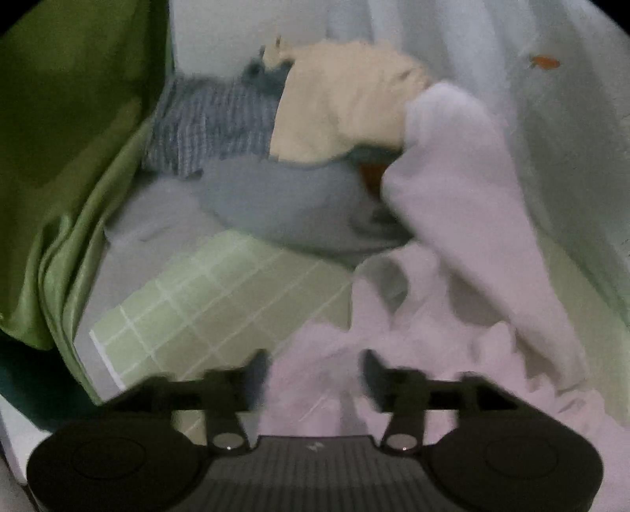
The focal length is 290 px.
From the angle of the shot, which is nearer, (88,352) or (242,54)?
(88,352)

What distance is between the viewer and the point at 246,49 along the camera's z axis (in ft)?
1.313

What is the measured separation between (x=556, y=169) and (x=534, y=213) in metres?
0.110

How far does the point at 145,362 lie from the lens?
217 millimetres

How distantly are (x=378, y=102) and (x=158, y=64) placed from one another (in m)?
0.368

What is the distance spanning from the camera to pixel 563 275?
382 millimetres

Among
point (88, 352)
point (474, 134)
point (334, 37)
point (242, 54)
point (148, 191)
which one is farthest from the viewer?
point (334, 37)

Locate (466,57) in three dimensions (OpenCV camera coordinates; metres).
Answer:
(0.267, -0.398, 0.364)

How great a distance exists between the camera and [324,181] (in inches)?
13.38

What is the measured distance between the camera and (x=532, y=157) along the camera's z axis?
39.4cm

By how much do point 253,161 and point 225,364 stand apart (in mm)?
238

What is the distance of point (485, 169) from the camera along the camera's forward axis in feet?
0.867

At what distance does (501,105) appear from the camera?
1.247ft

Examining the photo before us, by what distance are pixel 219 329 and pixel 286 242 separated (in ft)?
0.403

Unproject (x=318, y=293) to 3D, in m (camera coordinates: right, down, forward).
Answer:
(0.001, 0.014, 0.288)

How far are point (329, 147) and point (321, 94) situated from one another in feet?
0.256

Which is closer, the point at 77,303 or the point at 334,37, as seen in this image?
the point at 77,303

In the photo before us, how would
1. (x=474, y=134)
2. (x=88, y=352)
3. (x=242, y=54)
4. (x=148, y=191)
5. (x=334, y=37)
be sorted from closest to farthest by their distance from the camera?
(x=88, y=352) → (x=474, y=134) → (x=148, y=191) → (x=242, y=54) → (x=334, y=37)

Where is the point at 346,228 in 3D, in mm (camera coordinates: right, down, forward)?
(32, -56, 325)

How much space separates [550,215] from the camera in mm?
425

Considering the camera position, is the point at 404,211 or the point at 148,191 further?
the point at 148,191

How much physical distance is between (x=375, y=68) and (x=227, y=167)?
0.235 metres

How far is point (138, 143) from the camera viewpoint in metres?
0.314
